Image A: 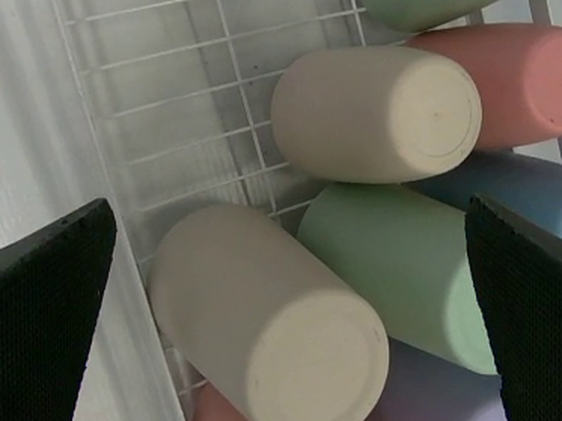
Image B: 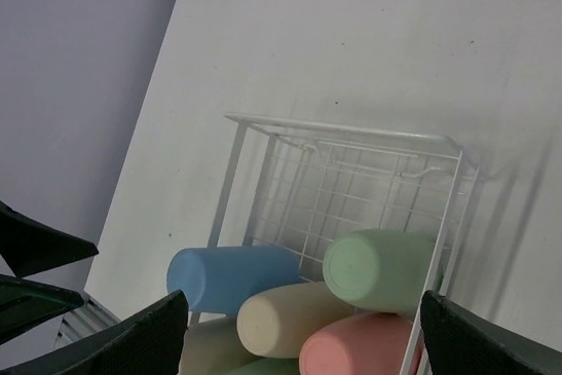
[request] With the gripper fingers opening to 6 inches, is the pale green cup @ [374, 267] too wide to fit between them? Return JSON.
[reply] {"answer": false}
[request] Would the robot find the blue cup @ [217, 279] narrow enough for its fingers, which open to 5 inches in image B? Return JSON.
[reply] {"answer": true}
